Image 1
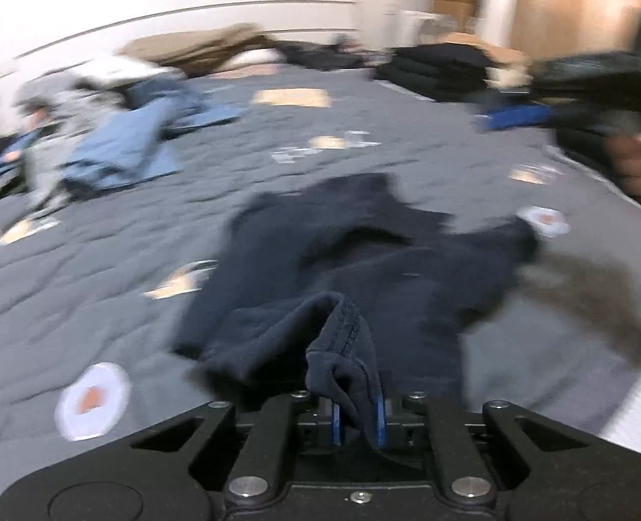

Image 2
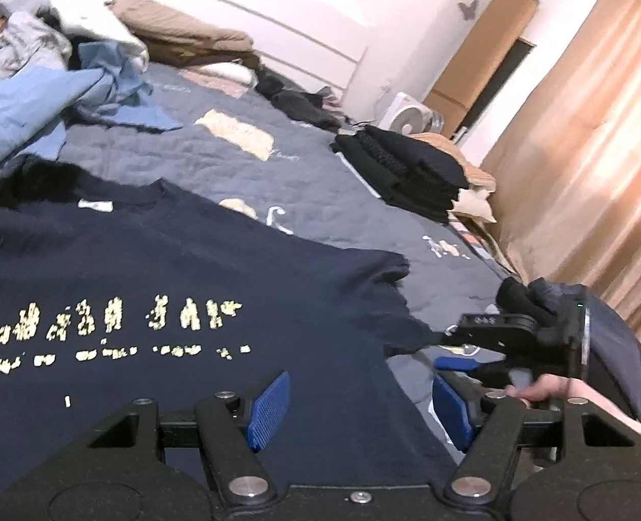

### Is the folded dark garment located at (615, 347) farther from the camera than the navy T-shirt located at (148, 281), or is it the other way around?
folded dark garment

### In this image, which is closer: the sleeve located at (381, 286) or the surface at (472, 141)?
sleeve located at (381, 286)

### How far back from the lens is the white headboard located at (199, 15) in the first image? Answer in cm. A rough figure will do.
143

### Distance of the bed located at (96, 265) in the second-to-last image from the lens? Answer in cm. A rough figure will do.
38

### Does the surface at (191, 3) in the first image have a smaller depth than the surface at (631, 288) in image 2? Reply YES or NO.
NO

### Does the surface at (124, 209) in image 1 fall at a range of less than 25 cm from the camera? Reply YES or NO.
NO

